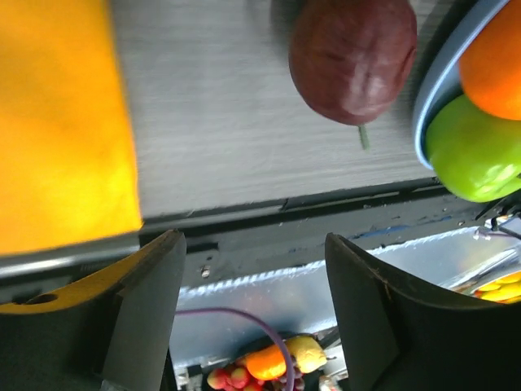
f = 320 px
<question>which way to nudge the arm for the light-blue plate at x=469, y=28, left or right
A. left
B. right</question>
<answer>B</answer>
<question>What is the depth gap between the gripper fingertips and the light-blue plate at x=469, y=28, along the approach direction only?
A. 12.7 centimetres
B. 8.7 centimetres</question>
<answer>B</answer>
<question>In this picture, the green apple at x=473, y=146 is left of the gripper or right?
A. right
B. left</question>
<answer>A</answer>
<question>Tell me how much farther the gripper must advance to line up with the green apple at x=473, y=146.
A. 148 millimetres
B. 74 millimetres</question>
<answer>B</answer>
